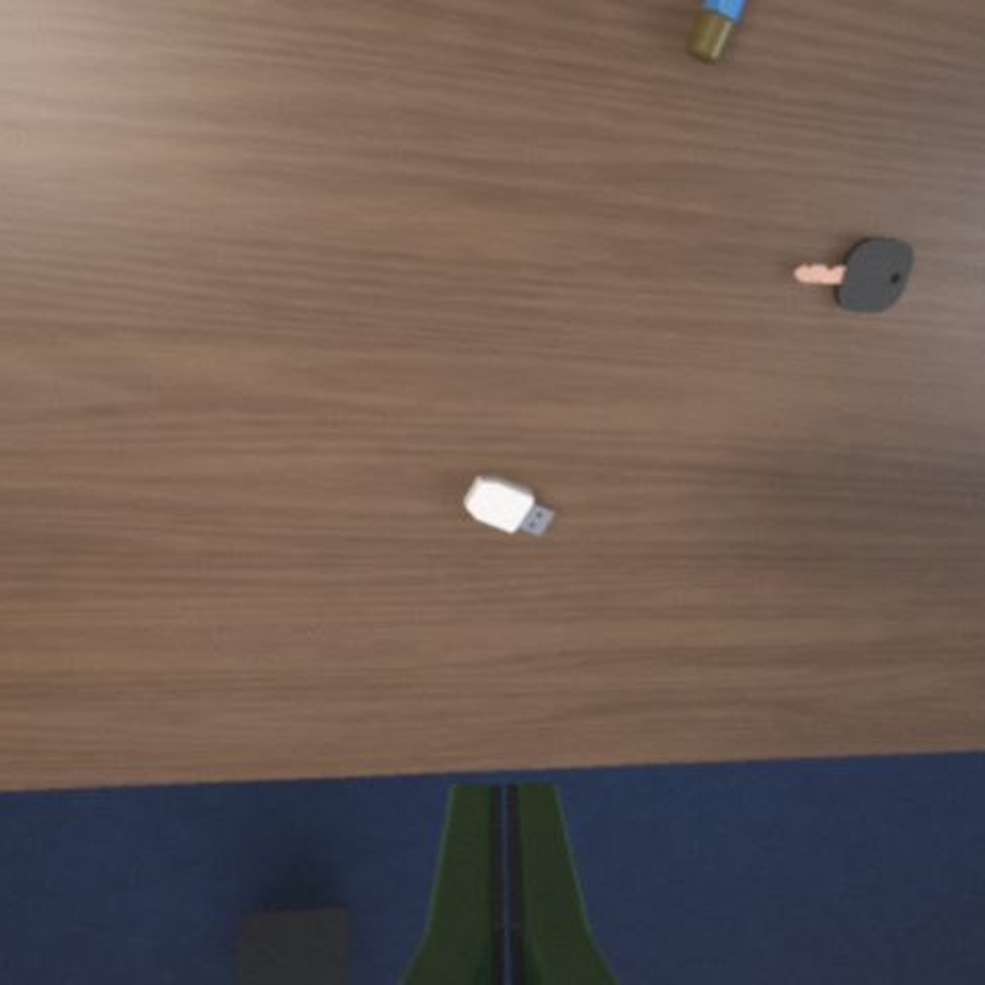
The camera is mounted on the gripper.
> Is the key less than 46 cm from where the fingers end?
yes
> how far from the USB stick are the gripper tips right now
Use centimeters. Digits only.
15.9
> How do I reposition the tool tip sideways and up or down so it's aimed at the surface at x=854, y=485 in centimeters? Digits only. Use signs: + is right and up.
15.5, 1.2
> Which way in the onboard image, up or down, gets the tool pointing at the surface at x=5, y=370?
up
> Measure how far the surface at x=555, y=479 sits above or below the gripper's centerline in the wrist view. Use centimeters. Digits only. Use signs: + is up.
2.0
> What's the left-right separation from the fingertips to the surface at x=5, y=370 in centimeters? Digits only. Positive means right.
-16.1
